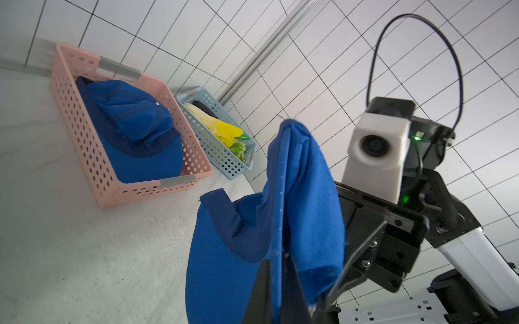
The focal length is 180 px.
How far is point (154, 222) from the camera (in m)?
0.358
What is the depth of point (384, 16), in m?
0.555
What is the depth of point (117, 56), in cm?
43.5
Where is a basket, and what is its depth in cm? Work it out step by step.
Pixel: (76, 63)
Opposite edges: (71, 137), (172, 95)
Size in pixels = √((172 - 71)² + (137 - 95)²) = 109 px
Physical size ≈ 22.6 cm
Distance = focal length × physical size / size in pixels = 180 × 22.6 / 109 = 37.3 cm
